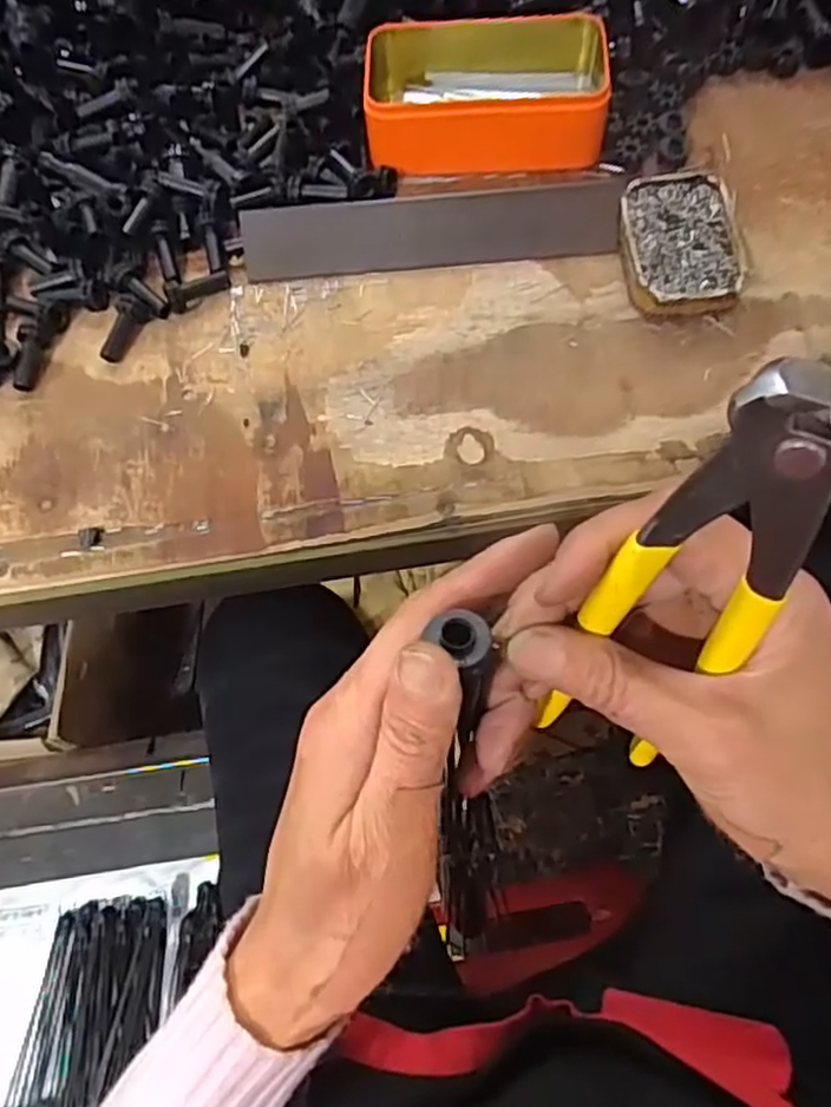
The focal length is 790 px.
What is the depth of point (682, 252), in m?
0.44
